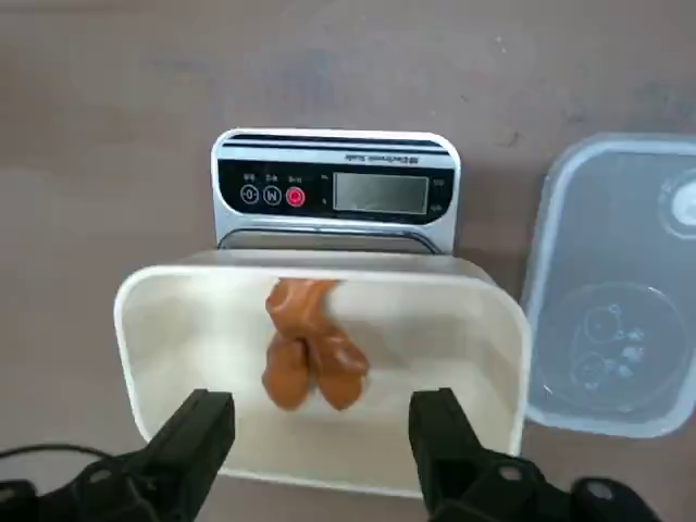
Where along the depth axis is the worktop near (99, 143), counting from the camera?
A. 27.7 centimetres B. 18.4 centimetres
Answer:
A.
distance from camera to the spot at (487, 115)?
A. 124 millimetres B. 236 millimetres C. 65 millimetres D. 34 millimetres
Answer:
B.
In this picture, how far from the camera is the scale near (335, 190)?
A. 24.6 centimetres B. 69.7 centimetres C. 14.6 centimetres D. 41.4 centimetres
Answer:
A.
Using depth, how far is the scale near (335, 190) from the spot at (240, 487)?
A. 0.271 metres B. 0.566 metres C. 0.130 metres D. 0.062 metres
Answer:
A.
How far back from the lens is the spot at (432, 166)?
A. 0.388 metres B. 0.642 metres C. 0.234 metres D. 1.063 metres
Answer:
C.
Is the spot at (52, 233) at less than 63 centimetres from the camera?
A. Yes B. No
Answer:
A.
